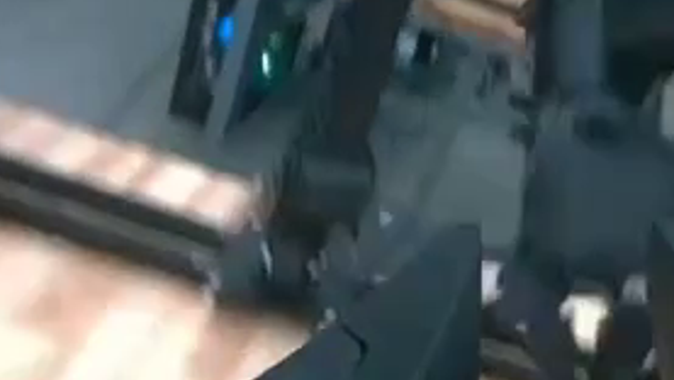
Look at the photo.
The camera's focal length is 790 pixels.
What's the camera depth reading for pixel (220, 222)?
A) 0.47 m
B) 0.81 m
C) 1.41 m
B
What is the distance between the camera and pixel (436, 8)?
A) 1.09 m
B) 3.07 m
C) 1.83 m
C
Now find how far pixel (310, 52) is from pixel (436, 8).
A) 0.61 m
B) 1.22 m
B
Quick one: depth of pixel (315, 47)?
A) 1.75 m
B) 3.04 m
B
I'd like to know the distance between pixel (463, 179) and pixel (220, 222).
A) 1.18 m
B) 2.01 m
B
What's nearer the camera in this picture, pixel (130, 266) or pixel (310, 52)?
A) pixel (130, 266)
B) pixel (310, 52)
A
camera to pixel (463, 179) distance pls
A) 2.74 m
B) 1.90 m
A
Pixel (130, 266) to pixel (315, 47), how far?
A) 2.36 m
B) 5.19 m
A
